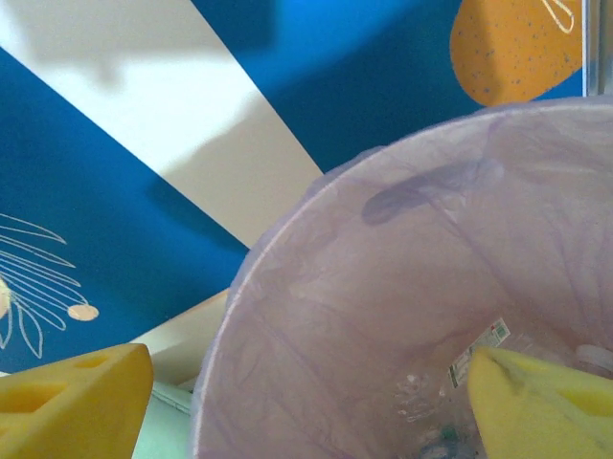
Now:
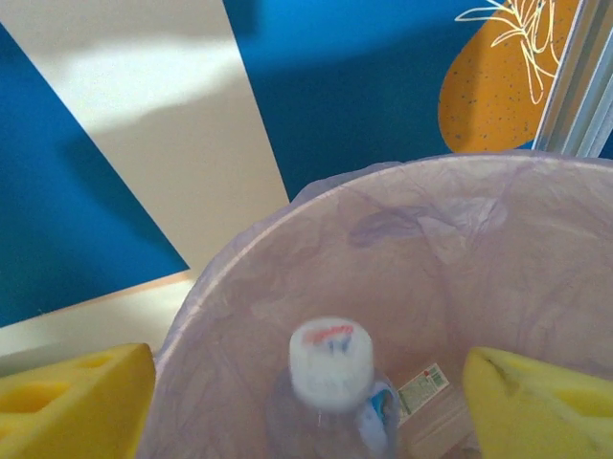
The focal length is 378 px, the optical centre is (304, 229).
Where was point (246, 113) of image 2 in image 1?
[274, 128]
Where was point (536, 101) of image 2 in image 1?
[569, 29]
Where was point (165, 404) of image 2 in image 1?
[224, 366]
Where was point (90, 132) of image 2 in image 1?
[162, 174]
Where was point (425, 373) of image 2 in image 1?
[492, 327]
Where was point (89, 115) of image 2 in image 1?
[159, 163]
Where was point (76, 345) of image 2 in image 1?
[201, 342]
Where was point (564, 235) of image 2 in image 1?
[563, 175]
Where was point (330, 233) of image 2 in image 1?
[343, 218]
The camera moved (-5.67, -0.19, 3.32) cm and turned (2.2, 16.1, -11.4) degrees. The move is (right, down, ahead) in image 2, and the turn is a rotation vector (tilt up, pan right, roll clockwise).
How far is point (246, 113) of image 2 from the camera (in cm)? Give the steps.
Same point in image 1: (274, 128)
Lens distortion: small
With the camera's turn undone = (274, 128) rotated by (-2.2, -16.1, 11.4) degrees = (184, 123)
Disparity in x = 184 - 246 = -62 px
Pixels from centre = 184 - 304 = -120 px
Depth = (focal length * move right - pixels from centre * move ahead) / disparity = (378 * (-5.67) - (-120) * 3.32) / (-62) = (-2143.26 - (-398.4)) / (-62) = -1744.86 / (-62) = 28.1 cm
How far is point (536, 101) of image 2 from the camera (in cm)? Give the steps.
Same point in image 1: (569, 29)
Lens distortion: small
With the camera's turn undone = (569, 29) rotated by (-2.2, -16.1, 11.4) degrees = (457, 112)
Disparity in x = 457 - 536 = -79 px
Pixels from centre = 457 - 304 = 153 px
Depth = (focal length * move right - pixels from centre * move ahead) / disparity = (378 * (-5.67) - 153 * 3.32) / (-79) = (-2143.26 - 507.96) / (-79) = -2651.22 / (-79) = 33.6 cm
